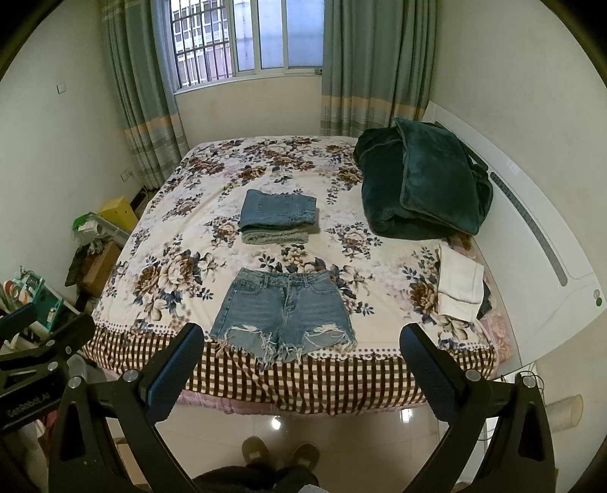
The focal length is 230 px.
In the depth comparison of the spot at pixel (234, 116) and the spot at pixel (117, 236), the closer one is the spot at pixel (117, 236).
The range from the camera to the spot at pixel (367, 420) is 0.9 m.
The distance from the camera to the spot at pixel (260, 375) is 0.6 m.
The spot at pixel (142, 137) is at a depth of 1.7 m.
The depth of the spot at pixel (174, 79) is 1.5 m.
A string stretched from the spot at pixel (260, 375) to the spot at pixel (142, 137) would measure 2.4 m.
